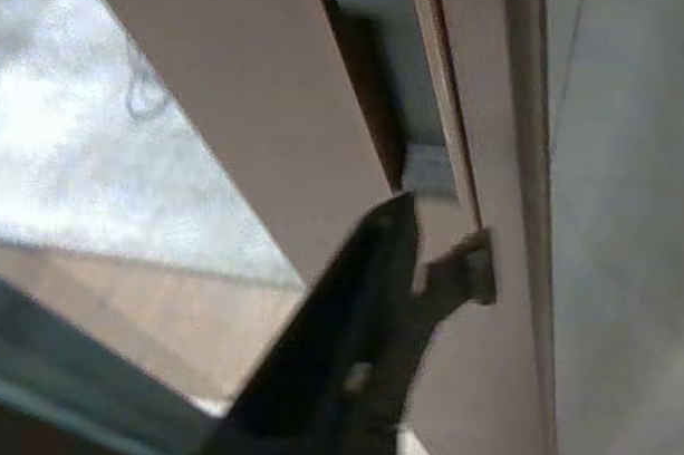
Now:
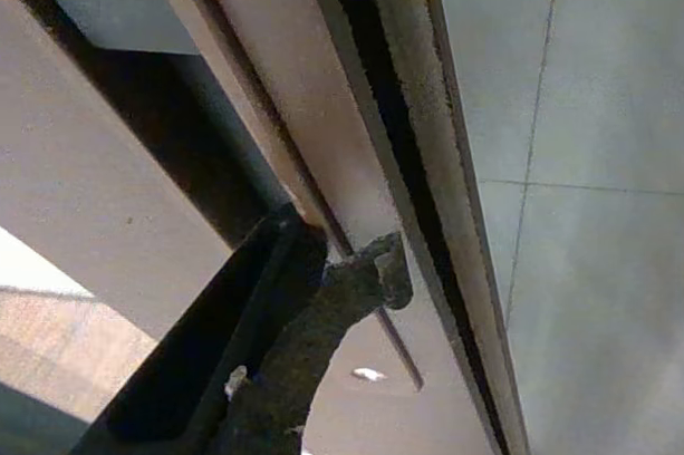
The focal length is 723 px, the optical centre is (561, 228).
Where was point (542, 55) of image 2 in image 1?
[569, 49]
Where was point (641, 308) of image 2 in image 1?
[654, 298]
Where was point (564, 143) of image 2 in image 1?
[586, 135]
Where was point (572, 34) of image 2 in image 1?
[600, 29]
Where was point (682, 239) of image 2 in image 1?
out of view
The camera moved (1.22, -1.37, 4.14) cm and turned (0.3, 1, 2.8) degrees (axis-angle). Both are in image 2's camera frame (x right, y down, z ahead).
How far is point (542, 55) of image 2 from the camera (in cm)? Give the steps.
Match in image 1: (569, 49)
Lens distortion: small
Without the rotation = (569, 49) rotated by (-0.3, -1, -2.8) degrees = (548, 53)
Parallax in x = 548 - 542 = 6 px, too small to triangulate
Estimated depth ≈ 146.9 cm
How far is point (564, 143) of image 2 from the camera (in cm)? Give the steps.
Match in image 1: (586, 135)
Lens distortion: small
Without the rotation = (586, 135) rotated by (-0.3, -1, -2.8) degrees = (569, 138)
Parallax in x = 569 - 564 = 5 px, too small to triangulate
Estimated depth ≈ 137.0 cm
